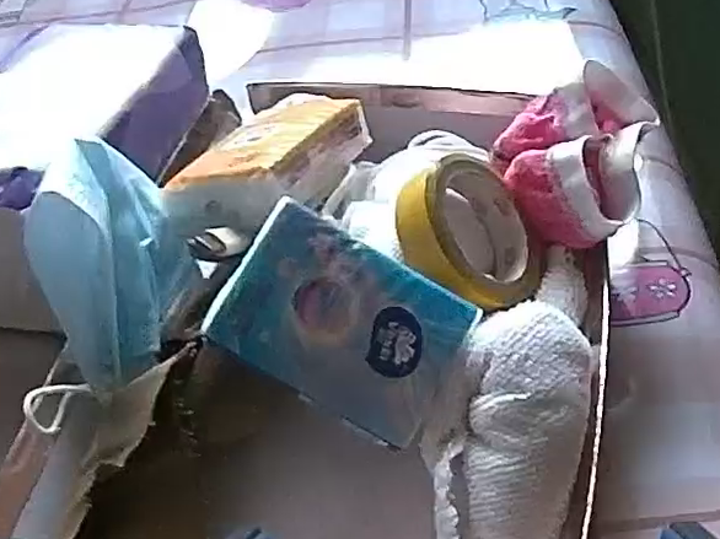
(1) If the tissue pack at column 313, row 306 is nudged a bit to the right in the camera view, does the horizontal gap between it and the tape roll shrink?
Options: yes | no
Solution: yes
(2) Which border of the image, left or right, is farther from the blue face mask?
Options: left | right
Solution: right
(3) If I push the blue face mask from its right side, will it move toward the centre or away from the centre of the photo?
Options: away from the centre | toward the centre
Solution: away from the centre
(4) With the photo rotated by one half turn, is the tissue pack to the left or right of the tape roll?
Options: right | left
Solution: right
